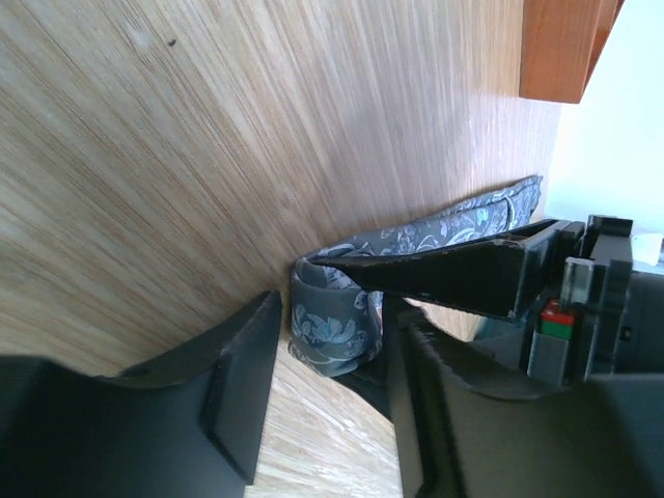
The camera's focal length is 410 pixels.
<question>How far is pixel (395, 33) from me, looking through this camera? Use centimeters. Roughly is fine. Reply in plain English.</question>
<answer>Pixel (395, 33) sits about 17 centimeters away.</answer>
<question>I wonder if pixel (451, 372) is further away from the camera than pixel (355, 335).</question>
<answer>No.</answer>
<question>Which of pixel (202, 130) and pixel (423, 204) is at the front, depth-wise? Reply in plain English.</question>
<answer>It's pixel (202, 130).</answer>
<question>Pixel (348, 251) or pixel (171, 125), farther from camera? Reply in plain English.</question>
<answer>I'd go with pixel (348, 251).</answer>
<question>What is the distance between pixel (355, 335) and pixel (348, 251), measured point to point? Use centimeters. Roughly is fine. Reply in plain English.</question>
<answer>Close to 4 centimeters.</answer>
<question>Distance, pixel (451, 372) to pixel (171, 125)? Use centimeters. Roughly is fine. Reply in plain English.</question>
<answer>approx 8 centimeters</answer>
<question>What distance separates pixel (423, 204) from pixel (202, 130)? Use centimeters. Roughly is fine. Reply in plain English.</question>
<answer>Just about 17 centimeters.</answer>
